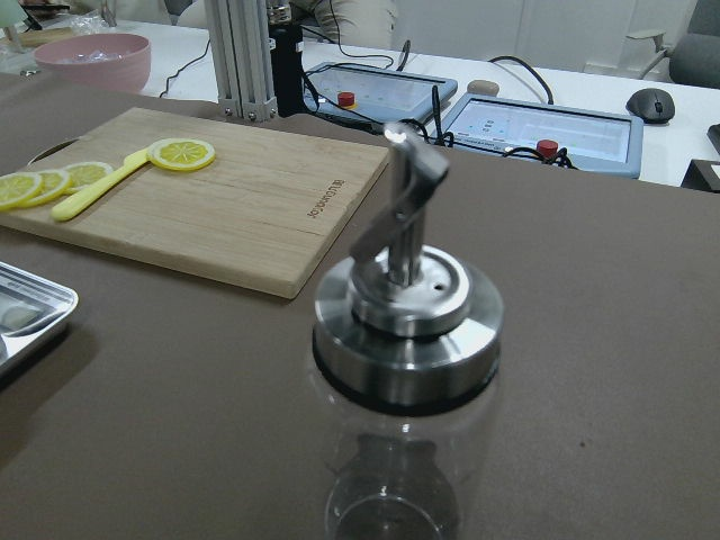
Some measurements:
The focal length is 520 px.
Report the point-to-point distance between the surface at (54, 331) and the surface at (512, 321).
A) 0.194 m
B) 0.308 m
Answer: B
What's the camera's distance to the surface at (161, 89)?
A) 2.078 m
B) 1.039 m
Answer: B
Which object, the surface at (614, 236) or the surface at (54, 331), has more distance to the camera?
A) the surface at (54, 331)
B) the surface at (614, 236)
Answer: B
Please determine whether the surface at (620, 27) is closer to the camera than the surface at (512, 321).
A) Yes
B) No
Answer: B
